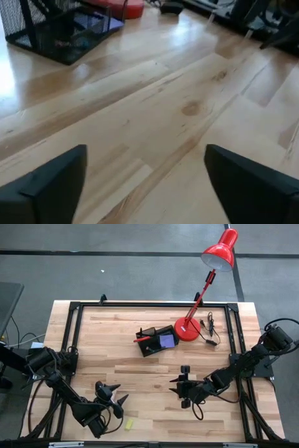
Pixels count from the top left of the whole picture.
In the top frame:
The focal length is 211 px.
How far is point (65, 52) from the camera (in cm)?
29.3
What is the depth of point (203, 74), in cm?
33.9
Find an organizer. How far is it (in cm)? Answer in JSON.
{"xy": [57, 26], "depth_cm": 31.1}
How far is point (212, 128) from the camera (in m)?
0.24
